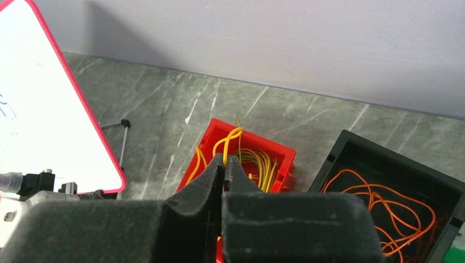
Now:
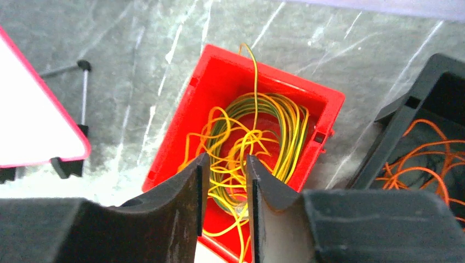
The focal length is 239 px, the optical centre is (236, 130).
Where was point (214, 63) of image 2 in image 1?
[217, 130]
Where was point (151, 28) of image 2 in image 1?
[176, 99]
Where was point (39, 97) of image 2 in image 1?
[99, 146]
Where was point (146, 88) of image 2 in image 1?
[169, 141]
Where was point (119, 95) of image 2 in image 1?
[149, 145]
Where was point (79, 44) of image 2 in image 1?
[123, 108]
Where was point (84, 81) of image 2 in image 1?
[124, 134]
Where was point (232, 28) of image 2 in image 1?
[232, 102]
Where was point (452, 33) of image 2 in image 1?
[374, 112]
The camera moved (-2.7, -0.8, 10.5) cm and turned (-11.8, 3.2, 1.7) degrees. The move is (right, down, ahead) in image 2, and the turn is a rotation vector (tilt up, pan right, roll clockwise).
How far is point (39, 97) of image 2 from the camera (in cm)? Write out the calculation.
In image 1: (99, 146)
Lens distortion: small
Without the rotation = (99, 146) rotated by (11.8, -3.2, -1.7) degrees = (80, 101)
Shift in x = 80 - 39 = 41 px
Pixels from centre = 80 - 236 = -156 px
Depth = (focal length * move right - pixels from centre * move ahead) / shift = (239 * (-2.7) - (-156) * 10.5) / 41 = (-645.3 - (-1638)) / 41 = 992.7 / 41 = 24.2 cm
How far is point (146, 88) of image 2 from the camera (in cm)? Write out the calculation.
In image 1: (169, 141)
Lens distortion: small
Without the rotation = (169, 141) rotated by (11.8, -3.2, -1.7) degrees = (153, 93)
Shift in x = 153 - 146 = 7 px, too small to triangulate
Estimated depth ≈ 31.4 cm
